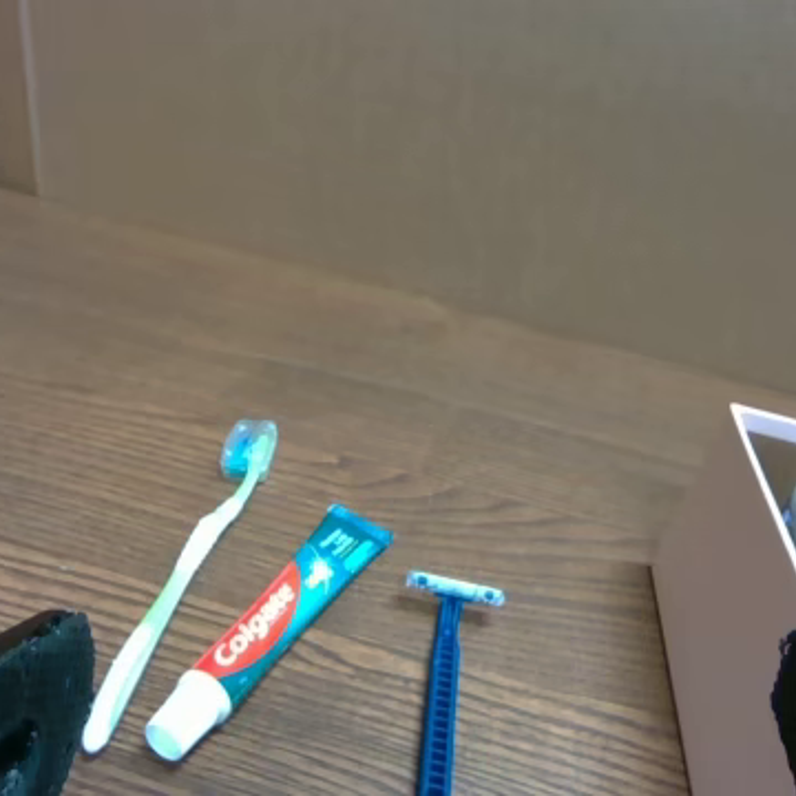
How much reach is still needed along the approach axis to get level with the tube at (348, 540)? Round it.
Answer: 20 centimetres
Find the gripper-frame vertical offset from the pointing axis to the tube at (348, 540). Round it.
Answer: down: 14 centimetres
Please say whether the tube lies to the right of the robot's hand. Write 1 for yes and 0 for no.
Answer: 0
